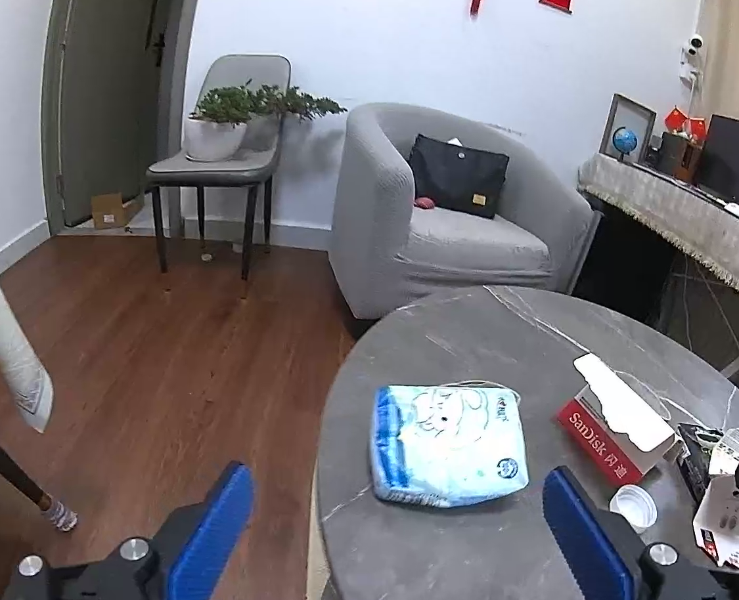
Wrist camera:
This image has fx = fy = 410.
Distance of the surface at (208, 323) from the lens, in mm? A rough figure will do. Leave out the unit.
1167
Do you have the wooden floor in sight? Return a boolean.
true
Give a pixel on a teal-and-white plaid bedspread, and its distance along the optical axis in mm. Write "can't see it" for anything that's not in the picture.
can't see it
